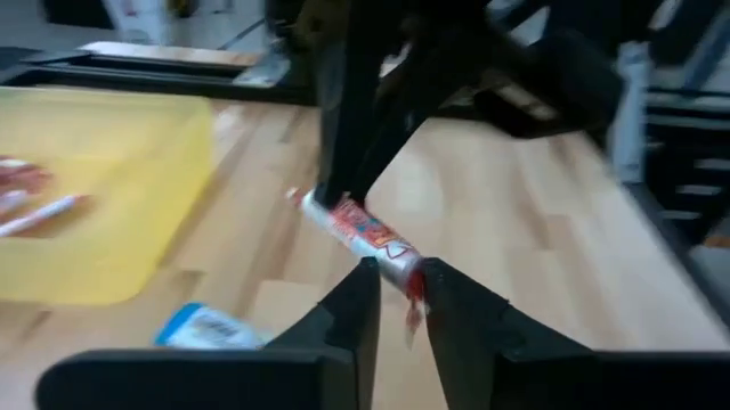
(1) Check: the yellow tray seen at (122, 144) lies to the left of the end effector?
A) No B) Yes
Solution: B
(2) where's the white-and-blue rectangular candy bar wrapper from the tool tip, lateral vertical and depth
A) right: 109 mm; down: 86 mm; forward: 83 mm B) right: 109 mm; up: 86 mm; forward: 83 mm C) left: 109 mm; down: 86 mm; forward: 83 mm D) left: 109 mm; up: 86 mm; forward: 83 mm
Solution: C
(3) Along the viewing direction, how far away is the yellow tray?
A) 365 mm B) 666 mm
Solution: A
